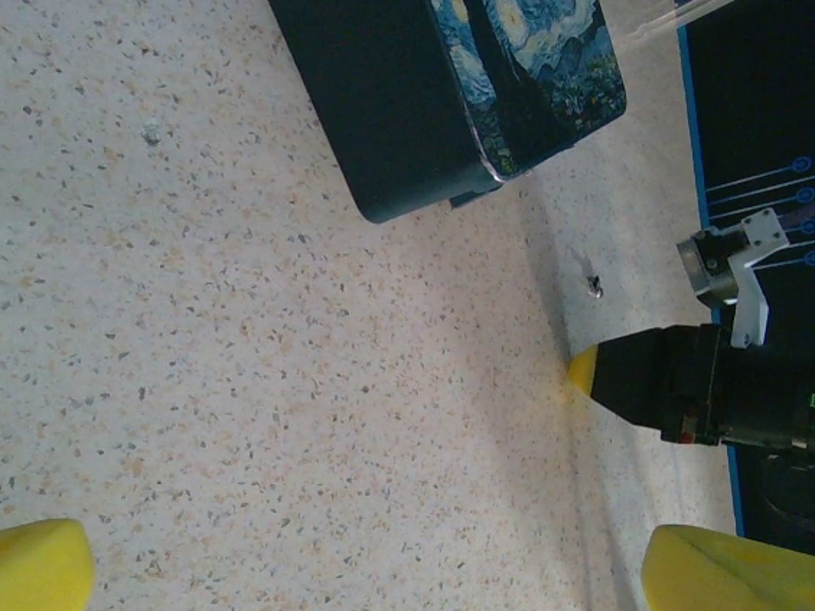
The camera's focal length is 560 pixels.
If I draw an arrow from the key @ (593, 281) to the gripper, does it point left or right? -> left
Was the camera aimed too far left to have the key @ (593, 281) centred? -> yes
